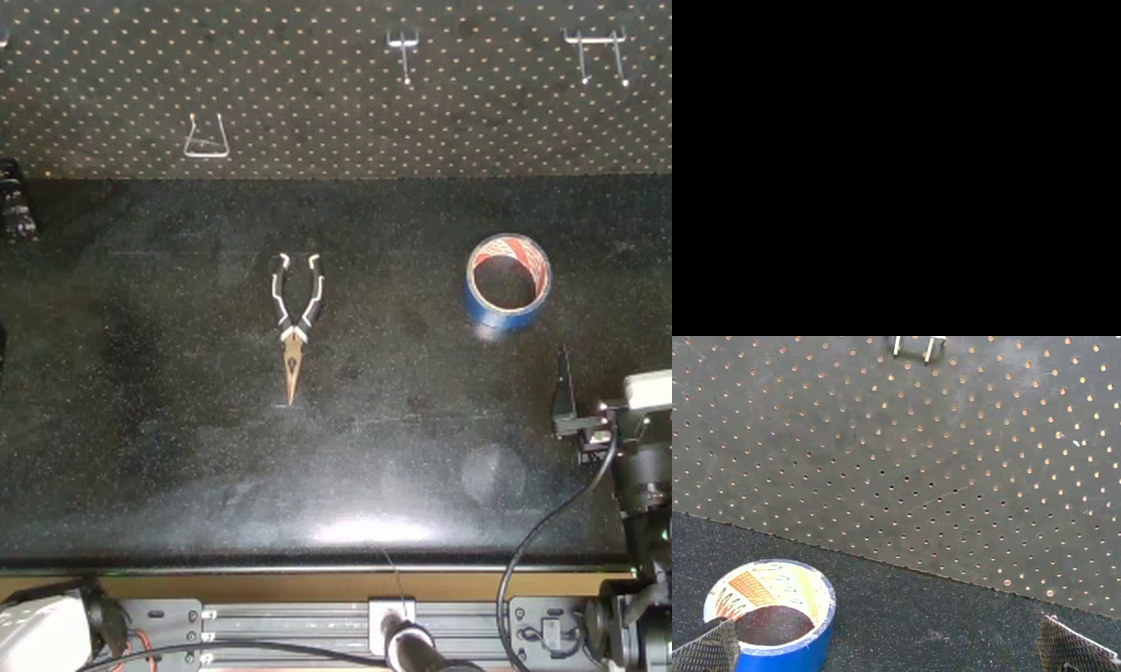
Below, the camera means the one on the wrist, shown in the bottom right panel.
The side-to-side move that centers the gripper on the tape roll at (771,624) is 10.1 cm left.
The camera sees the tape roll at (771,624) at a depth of 27.6 cm.
